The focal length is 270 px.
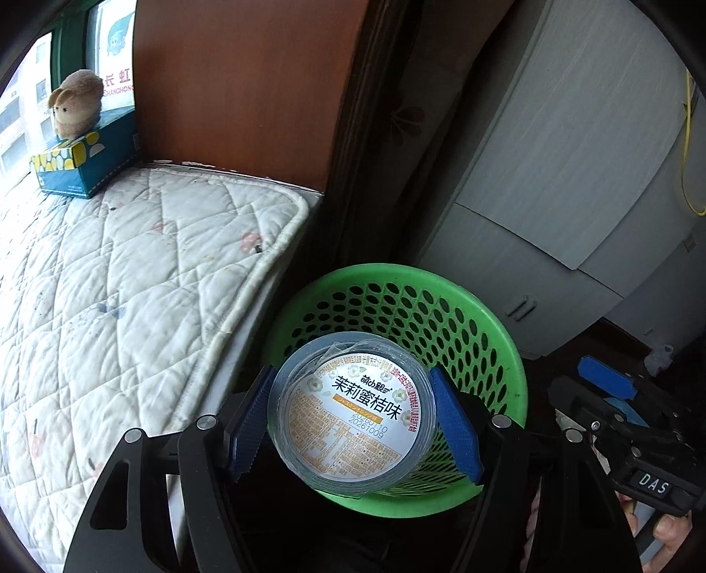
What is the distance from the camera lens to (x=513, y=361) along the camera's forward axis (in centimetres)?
25.3

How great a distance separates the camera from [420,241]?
615 millimetres

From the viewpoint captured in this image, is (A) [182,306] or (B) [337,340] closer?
(B) [337,340]

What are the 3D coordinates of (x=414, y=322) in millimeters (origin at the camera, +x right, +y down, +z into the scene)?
(85, 31, 365)

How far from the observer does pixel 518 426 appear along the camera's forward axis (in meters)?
0.069

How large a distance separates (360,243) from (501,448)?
736 millimetres

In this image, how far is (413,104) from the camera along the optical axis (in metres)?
0.416

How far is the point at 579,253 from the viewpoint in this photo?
18.03 inches

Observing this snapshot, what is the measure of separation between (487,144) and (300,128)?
333 millimetres

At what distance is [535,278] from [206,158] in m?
0.723

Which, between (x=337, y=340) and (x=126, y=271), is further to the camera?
(x=126, y=271)

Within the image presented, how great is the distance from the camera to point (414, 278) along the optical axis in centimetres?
32.1

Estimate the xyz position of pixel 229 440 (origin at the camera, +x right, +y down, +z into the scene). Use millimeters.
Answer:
(-36, 42, 67)

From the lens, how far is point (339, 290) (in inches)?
12.22

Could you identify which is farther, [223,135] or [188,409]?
[223,135]

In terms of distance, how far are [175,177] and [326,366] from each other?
308mm

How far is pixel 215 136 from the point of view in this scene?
245 mm
